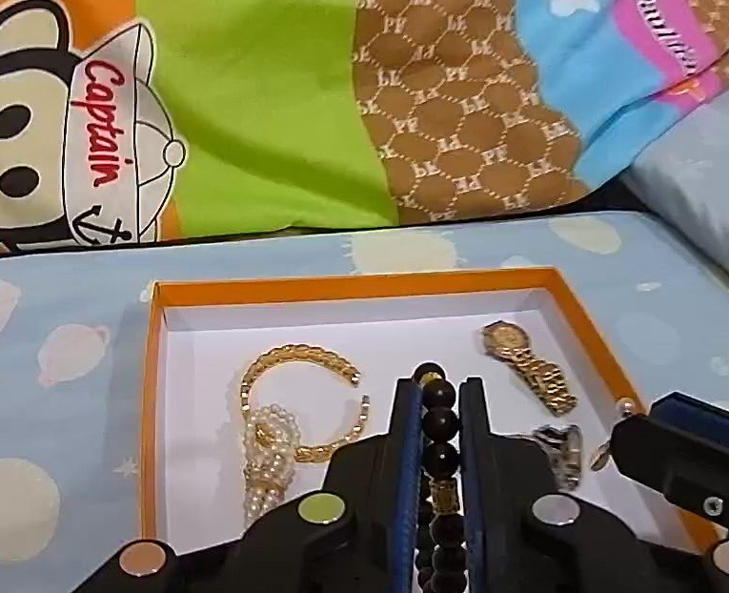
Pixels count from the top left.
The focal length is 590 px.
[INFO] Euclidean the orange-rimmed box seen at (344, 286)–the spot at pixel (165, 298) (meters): 0.09
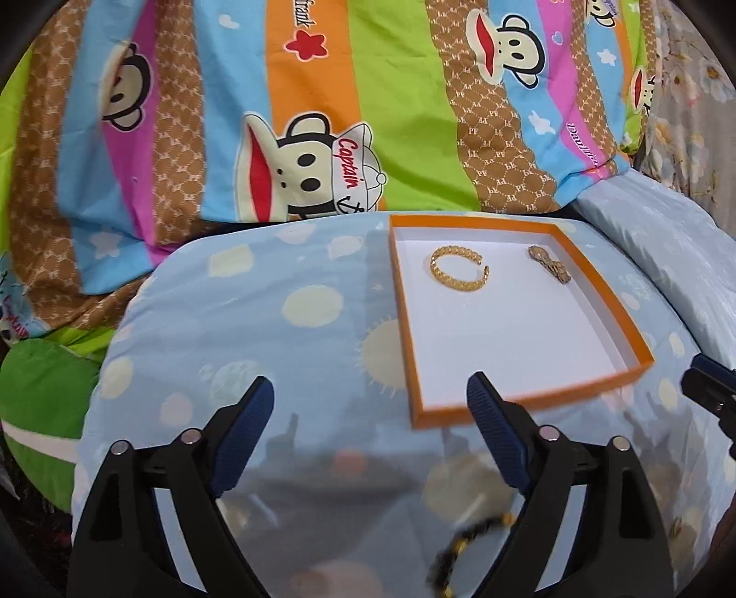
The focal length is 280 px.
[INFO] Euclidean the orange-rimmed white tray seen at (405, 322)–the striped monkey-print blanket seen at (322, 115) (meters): 0.33
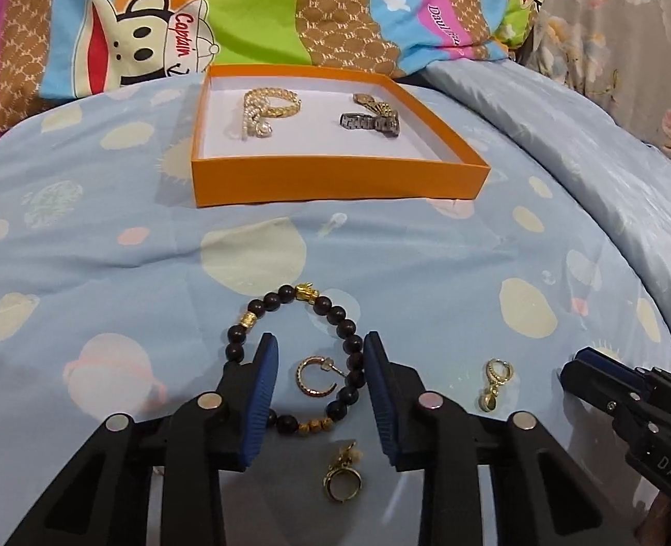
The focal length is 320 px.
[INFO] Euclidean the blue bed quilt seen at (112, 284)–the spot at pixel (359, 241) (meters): 0.13
